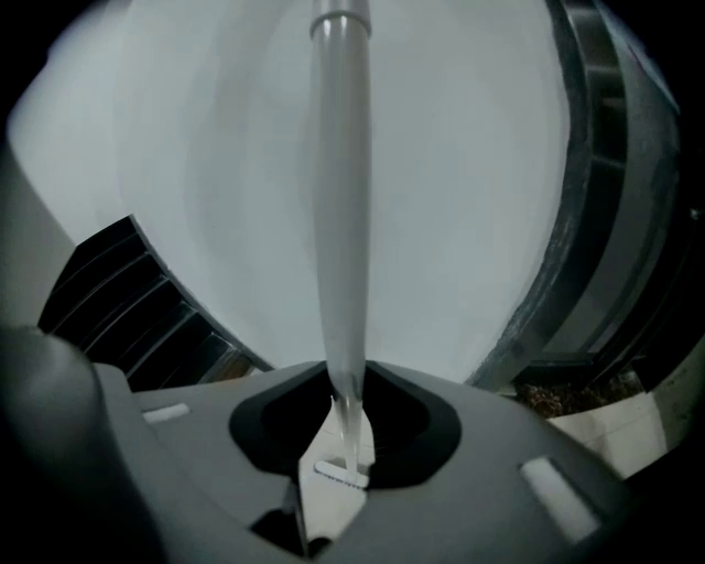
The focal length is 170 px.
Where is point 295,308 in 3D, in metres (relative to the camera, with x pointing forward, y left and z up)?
(0.337, 0.121, -0.063)

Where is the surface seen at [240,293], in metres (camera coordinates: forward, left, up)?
(0.394, 0.300, -0.038)

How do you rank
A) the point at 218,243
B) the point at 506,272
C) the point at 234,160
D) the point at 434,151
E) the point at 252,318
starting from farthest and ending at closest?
the point at 252,318 > the point at 218,243 > the point at 234,160 > the point at 506,272 > the point at 434,151

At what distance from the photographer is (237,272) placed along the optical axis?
0.364m

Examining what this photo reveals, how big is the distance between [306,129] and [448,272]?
10.89 inches

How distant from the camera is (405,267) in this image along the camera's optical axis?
227 mm

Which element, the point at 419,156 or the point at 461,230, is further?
the point at 461,230

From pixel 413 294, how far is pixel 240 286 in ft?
1.335

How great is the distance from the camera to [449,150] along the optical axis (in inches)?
5.63

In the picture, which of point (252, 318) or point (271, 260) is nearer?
point (271, 260)

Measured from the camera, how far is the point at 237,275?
0.369 meters

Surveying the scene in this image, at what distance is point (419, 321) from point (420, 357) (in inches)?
3.56

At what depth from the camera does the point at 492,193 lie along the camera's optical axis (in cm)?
14.7

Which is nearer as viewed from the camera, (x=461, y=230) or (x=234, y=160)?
(x=461, y=230)

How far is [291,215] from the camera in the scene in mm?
250

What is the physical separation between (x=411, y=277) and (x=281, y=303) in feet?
0.895

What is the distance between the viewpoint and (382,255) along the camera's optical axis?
0.747 feet

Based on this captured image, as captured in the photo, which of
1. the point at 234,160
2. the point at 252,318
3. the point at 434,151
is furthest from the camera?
the point at 252,318

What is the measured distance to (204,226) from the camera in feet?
1.118

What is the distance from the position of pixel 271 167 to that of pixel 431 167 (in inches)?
9.16

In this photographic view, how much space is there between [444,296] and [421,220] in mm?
114

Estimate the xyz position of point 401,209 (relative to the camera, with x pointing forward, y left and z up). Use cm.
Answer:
(19.6, -6.1, 8.7)

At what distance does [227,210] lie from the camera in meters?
0.291
